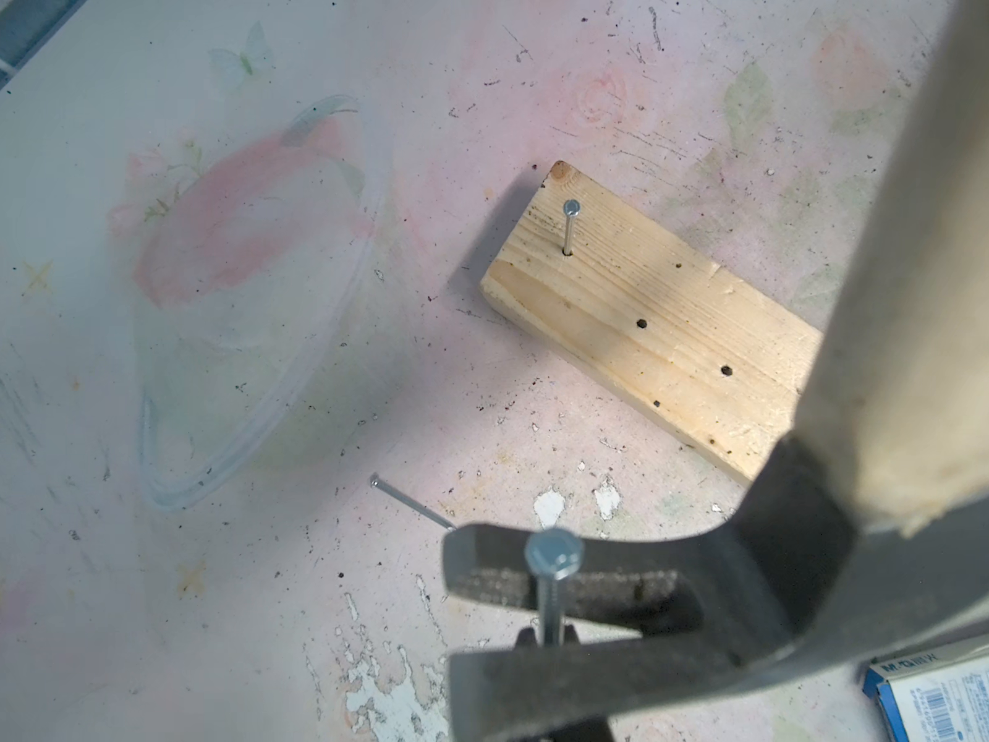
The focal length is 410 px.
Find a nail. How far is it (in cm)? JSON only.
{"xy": [570, 204], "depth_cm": 17.4}
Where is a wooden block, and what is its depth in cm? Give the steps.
Position in the image: (690, 344)
Edge pixels: (608, 387), (700, 254)
Size in the image = sqrt((700 - 608)^2 + (387 - 254)^2) = 162 px
Real size ≈ 8.0 cm
Depth = focal length * real size / size in the image = 410 * 8.0 / 162 = 20.2 cm
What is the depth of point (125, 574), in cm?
26.3
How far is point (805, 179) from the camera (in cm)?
25.4
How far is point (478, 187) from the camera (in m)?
0.26
